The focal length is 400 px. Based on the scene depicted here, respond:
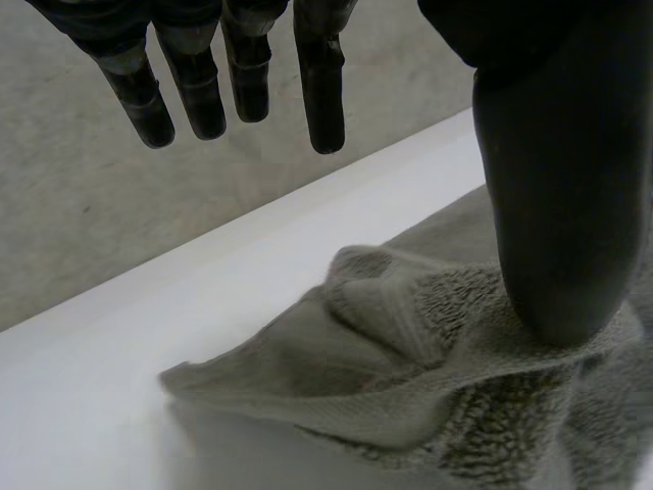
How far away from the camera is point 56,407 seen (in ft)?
1.099

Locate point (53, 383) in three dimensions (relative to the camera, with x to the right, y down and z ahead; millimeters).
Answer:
(-254, 125, 368)

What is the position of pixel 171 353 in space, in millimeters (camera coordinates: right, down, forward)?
(-139, 94, 357)

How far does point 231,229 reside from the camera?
0.604m

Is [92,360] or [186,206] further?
[186,206]

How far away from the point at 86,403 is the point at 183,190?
0.345m

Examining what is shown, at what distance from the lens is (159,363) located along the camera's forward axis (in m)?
0.348

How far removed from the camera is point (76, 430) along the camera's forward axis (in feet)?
1.002

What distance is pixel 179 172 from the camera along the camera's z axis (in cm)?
59.0

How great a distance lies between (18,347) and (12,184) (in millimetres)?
201

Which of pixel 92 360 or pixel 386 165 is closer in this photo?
pixel 92 360

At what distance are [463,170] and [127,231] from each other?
46.8 centimetres

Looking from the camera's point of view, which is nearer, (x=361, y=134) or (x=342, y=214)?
(x=342, y=214)

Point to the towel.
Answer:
[408, 378]

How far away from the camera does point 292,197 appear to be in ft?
2.155

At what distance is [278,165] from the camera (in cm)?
67.0

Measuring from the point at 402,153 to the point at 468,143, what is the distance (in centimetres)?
11.6

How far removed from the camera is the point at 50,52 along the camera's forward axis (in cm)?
49.0
